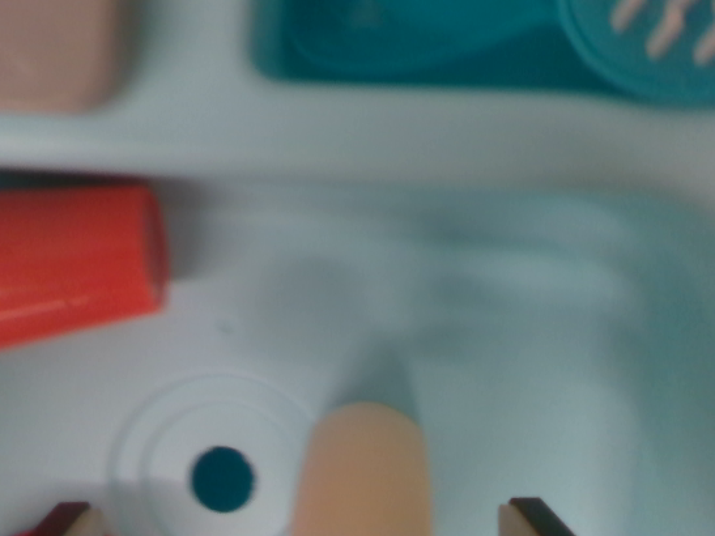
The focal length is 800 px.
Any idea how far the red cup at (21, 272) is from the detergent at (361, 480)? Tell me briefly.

Estimated: 3 inches.

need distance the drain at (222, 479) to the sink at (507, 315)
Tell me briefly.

3 inches or so.

